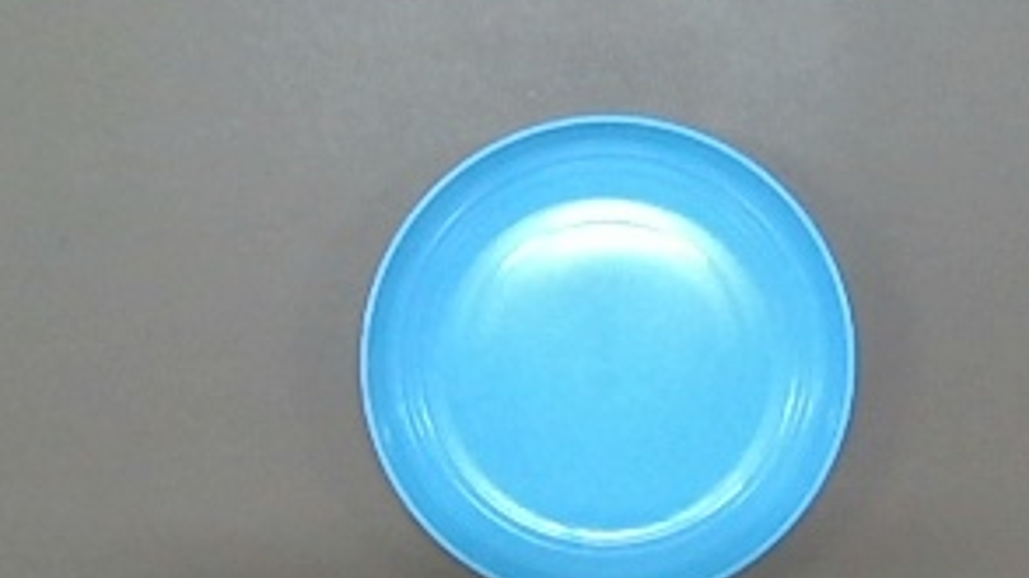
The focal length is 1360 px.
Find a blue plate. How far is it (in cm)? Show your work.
Location: (610, 338)
Opposite edges: (362, 362), (852, 362)
Apparent size = 852 - 362 = 490 px
Real size ≈ 19.7 cm
Distance from the camera = focal length × real size / apparent size = 1360 × 19.7 / 490 = 54.7 cm
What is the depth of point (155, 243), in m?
0.559
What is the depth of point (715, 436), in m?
0.564
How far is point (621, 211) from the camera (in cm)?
55.1
